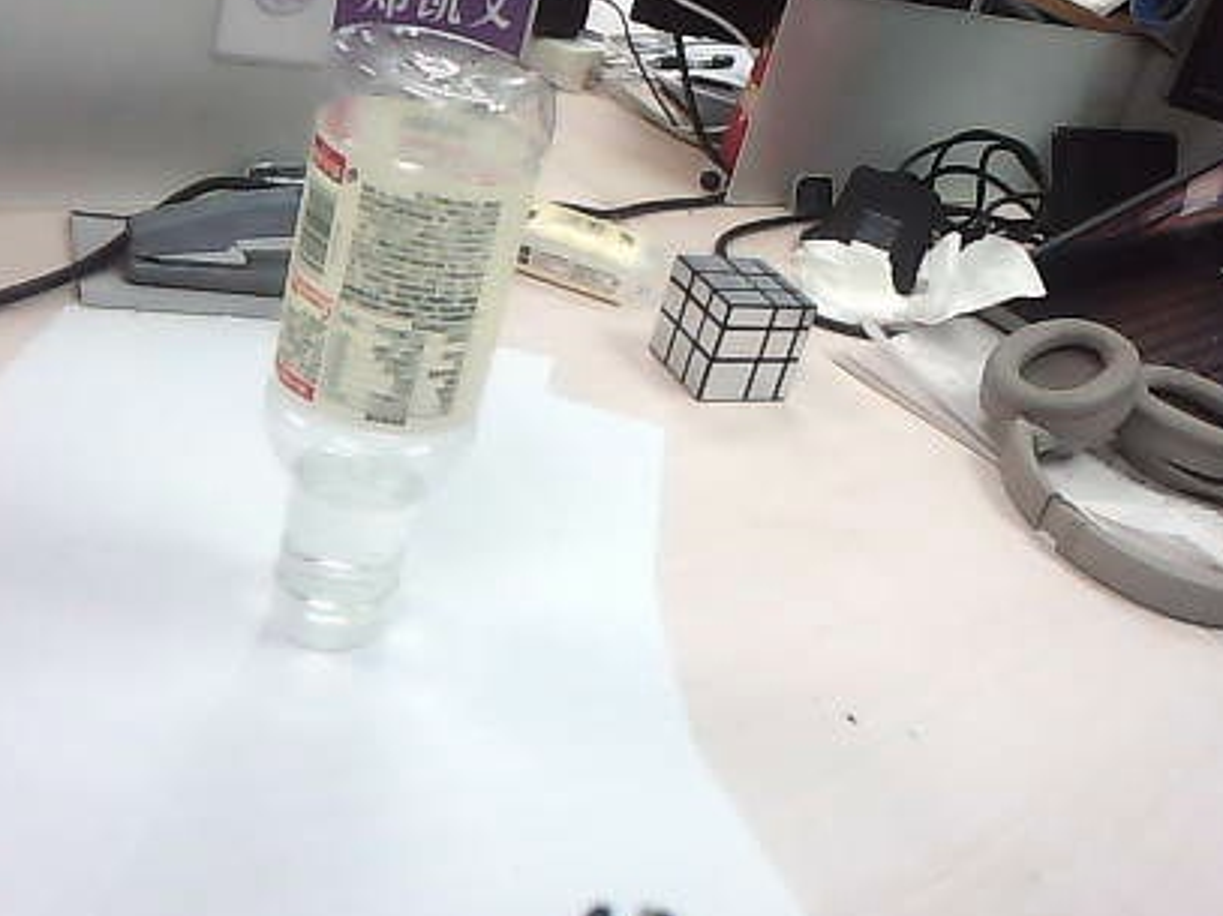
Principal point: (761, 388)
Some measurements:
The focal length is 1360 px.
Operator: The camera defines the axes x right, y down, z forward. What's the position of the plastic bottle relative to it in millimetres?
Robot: -107, -15, 389
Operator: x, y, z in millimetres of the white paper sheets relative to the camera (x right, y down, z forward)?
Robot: -188, 91, 415
